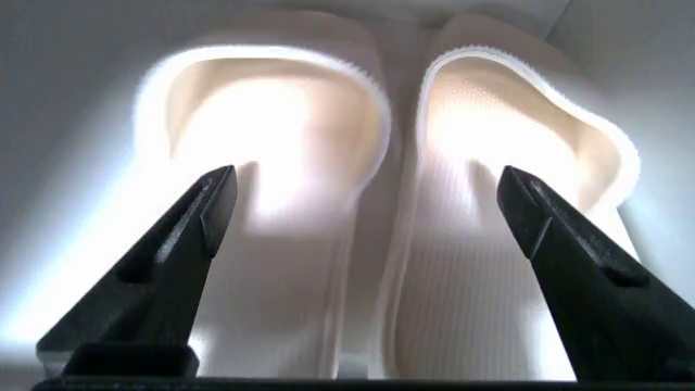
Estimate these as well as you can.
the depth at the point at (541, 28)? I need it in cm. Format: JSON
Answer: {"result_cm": 25.1}
